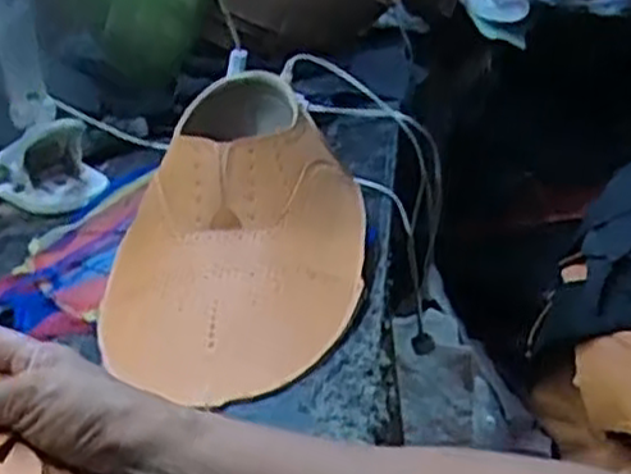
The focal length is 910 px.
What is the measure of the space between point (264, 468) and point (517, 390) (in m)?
1.09

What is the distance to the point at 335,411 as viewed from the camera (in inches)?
21.14

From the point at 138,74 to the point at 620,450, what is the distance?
25.69 inches

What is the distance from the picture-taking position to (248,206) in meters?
0.67

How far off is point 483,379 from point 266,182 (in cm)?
77.0

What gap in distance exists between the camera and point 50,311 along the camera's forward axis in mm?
682

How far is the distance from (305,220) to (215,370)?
144 mm

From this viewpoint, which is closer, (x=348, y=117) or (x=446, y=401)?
(x=348, y=117)

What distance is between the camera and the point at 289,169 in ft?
2.25

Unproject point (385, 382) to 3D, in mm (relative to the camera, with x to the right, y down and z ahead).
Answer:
(44, 90, 568)

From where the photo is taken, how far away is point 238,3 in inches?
45.39

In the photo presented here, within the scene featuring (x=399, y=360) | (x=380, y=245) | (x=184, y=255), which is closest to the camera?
(x=184, y=255)

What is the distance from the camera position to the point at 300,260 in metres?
0.65

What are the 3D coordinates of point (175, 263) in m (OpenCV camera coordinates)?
(-0.099, 0.019, 0.650)

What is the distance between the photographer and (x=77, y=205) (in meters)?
0.85

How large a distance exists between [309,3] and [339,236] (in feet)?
1.84

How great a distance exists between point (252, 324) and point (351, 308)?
7.1 cm

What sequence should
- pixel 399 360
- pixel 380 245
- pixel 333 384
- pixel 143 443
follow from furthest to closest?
pixel 399 360, pixel 380 245, pixel 333 384, pixel 143 443

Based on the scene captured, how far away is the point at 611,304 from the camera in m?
0.95

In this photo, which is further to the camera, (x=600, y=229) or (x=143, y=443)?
(x=600, y=229)

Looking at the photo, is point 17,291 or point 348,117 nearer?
point 17,291

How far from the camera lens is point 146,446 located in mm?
402

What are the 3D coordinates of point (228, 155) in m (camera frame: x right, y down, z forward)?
(-0.063, -0.059, 0.663)
